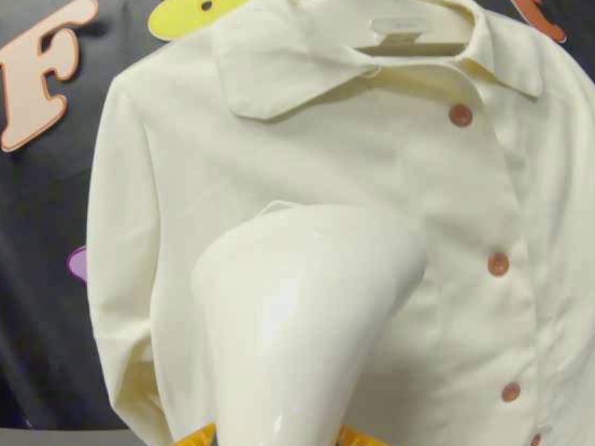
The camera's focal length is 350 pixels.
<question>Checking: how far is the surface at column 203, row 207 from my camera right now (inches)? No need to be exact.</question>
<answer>7 inches</answer>
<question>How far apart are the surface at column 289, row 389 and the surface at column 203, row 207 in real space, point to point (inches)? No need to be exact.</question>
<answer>5 inches</answer>
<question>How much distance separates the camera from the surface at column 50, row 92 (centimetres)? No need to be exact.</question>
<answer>47 centimetres</answer>
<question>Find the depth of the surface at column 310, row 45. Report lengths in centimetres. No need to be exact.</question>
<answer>18 centimetres</answer>
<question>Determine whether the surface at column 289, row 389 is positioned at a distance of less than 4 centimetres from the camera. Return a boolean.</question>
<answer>false</answer>
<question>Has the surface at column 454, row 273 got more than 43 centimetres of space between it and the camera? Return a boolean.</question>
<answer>false</answer>
